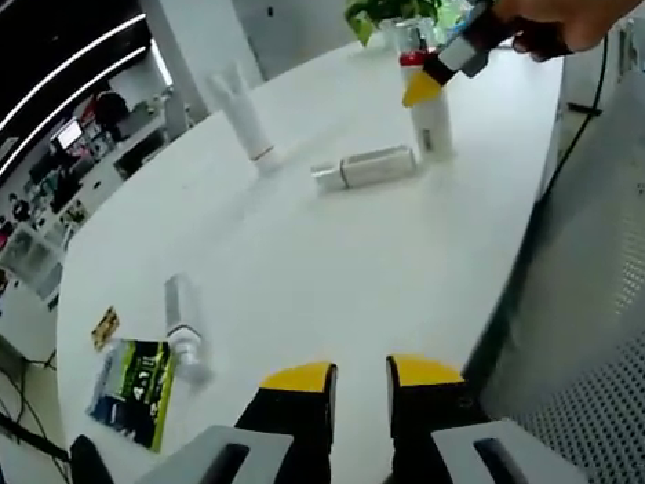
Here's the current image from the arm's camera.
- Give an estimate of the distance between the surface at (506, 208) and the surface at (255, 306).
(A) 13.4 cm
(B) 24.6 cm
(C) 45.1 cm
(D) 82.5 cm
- B
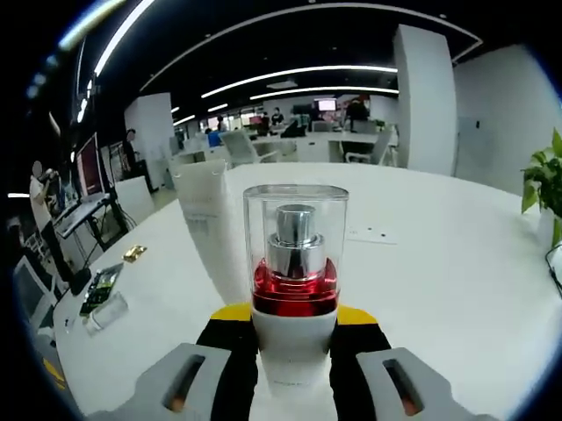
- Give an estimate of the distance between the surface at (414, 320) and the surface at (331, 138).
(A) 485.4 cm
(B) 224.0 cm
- B
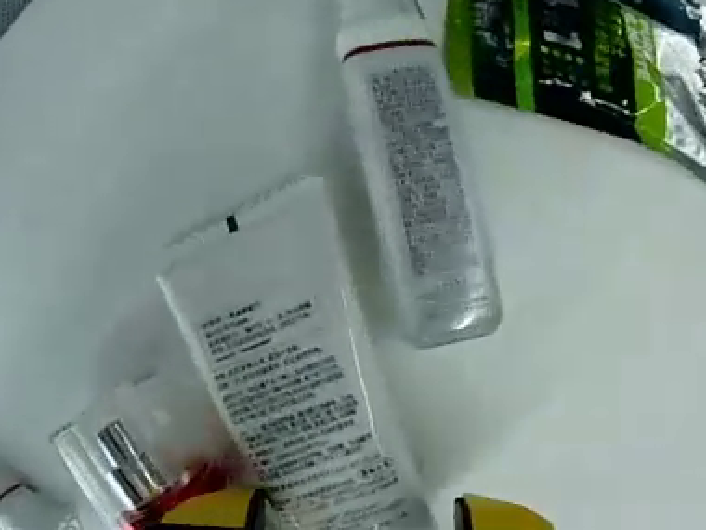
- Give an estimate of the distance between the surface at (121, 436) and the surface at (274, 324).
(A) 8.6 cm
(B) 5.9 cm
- B
